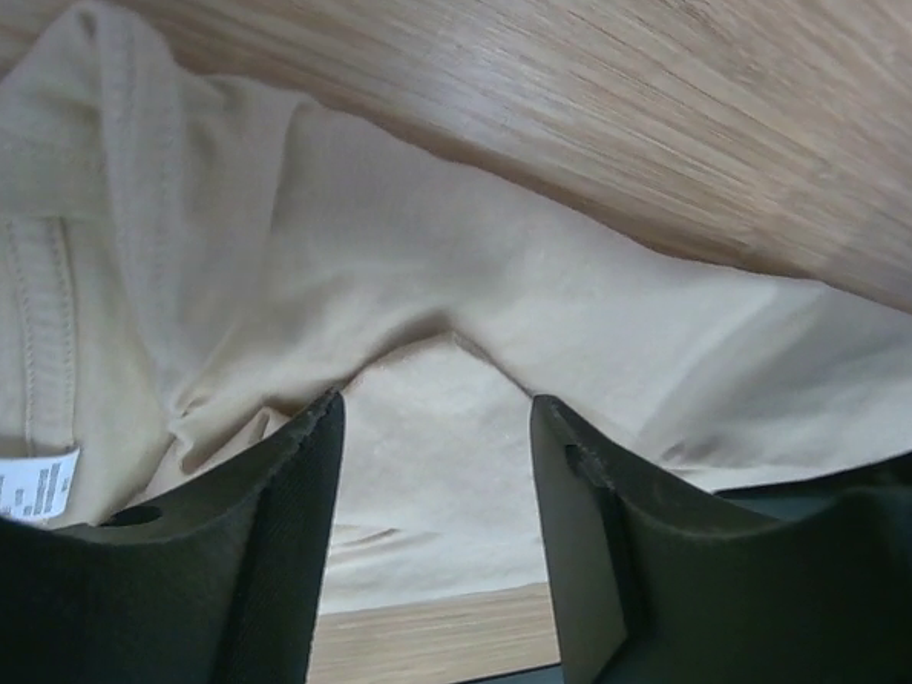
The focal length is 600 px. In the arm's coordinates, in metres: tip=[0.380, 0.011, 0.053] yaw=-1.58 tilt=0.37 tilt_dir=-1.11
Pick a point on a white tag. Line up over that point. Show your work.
White tag: at (22, 483)
Spot straight below the gripper: (411, 333)
Offset right in the image ≈ -0.110 m
Offset up in the image ≈ -0.028 m
Image right, in the arm's axes = (cos(yaw), sin(yaw)) = (cos(-1.58), sin(-1.58)) = (-0.009, -1.000)
Image up, in the arm's axes = (-sin(yaw), cos(yaw)) = (1.000, -0.009)
Move = offset right * image right + offset up * image up = -0.110 * (-0.009, -1.000) + (-0.028) * (1.000, -0.009) = (-0.027, 0.110) m
Target = tip + move = (0.380, 0.011) + (-0.027, 0.110) = (0.353, 0.121) m
Length of the move = sqrt((-0.027)^2 + 0.110^2) = 0.113 m
Lined up before moving (within 0.02 m)? 0.113 >= 0.02, so no
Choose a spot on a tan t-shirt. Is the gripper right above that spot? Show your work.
Tan t-shirt: at (423, 261)
Spot straight below the gripper: (411, 333)
Offset right in the image ≈ 0.003 m
Offset up in the image ≈ 0.026 m
Image right, in the arm's axes = (cos(yaw), sin(yaw)) = (cos(-1.58), sin(-1.58)) = (-0.009, -1.000)
Image up, in the arm's axes = (-sin(yaw), cos(yaw)) = (1.000, -0.009)
Move = offset right * image right + offset up * image up = 0.003 * (-0.009, -1.000) + 0.026 * (1.000, -0.009) = (0.026, -0.003) m
Target = tip + move = (0.380, 0.011) + (0.026, -0.003) = (0.406, 0.008) m
Length of the move = sqrt(0.026^2 + (-0.003)^2) = 0.026 m
Lined up (within 0.02 m)? 0.026 >= 0.02, so no
